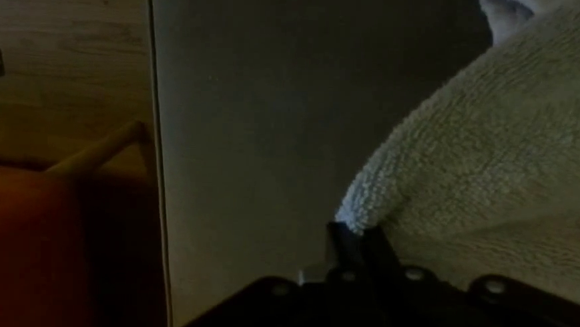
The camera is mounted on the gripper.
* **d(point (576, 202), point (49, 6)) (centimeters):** 97.6
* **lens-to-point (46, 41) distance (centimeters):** 94.5
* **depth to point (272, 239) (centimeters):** 40.4
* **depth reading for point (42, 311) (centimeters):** 84.1
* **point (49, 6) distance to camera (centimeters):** 91.6
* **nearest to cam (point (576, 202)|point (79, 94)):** point (576, 202)
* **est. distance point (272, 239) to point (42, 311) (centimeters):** 64.4
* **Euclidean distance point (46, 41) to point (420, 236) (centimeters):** 97.4
